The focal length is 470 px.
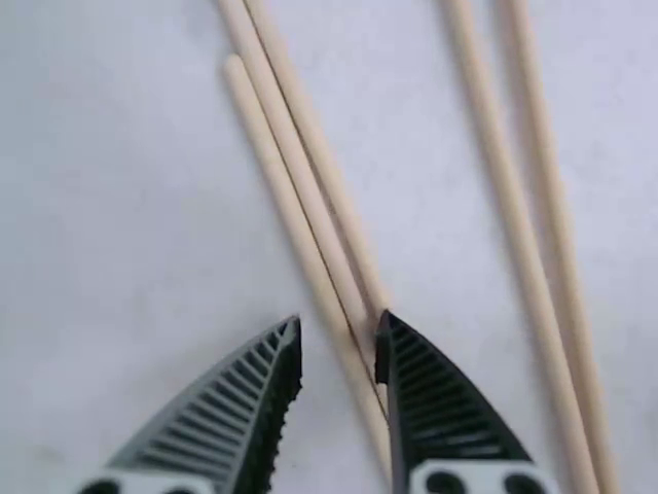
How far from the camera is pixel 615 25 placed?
0.424 feet

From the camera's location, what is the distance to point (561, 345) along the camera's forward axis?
15.4 cm

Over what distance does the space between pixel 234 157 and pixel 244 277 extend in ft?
0.12

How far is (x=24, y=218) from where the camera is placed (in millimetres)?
136

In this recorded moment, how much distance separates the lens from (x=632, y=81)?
0.436ft

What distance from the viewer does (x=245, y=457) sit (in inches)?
3.35

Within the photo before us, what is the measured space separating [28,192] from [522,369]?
16.4cm

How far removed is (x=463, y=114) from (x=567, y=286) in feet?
0.21

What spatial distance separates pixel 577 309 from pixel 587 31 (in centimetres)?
8.2

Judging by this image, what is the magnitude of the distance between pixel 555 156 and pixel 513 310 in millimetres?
49

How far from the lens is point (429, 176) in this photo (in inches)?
5.51

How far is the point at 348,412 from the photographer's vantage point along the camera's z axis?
0.511ft

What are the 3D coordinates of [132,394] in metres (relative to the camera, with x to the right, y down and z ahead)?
(-0.061, 0.049, 0.152)

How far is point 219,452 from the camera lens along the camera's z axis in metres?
0.09

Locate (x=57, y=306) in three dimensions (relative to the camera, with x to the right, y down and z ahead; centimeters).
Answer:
(-8.1, 1.9, 14.3)

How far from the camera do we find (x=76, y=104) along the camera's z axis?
5.09 inches

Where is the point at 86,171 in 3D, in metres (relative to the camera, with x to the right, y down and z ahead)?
(-0.067, -0.020, 0.134)

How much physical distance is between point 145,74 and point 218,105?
0.02 m
